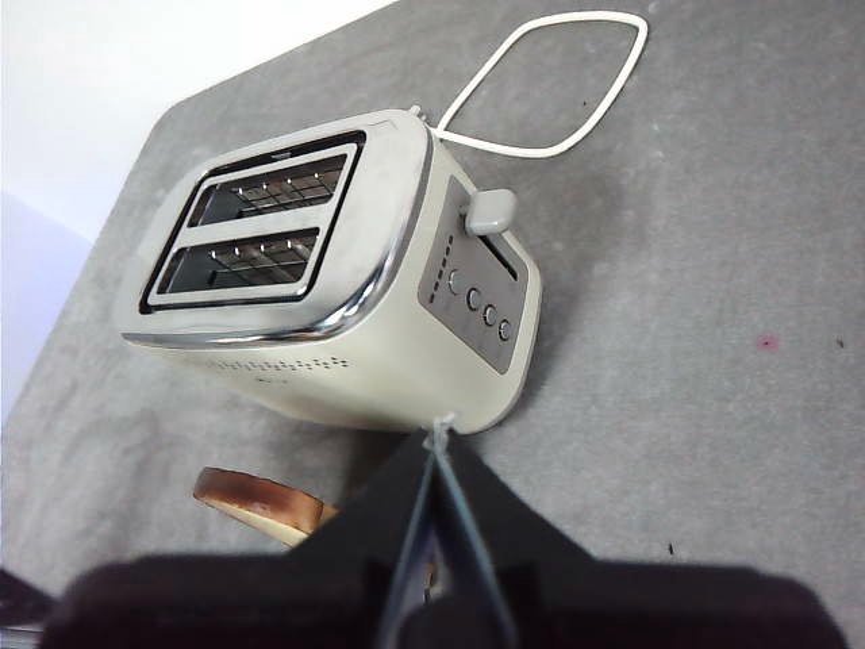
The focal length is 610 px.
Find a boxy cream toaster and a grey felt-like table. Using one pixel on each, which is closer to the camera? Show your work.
Boxy cream toaster: pixel (365, 318), depth: about 30.2 cm
Grey felt-like table: pixel (703, 352), depth: about 38.4 cm
Compare the depths: 30.2 < 38.4
Closer: boxy cream toaster
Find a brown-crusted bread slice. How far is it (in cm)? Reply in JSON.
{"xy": [264, 500], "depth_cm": 34.3}
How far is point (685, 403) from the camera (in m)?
0.376
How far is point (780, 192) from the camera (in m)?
0.404
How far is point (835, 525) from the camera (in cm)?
31.1
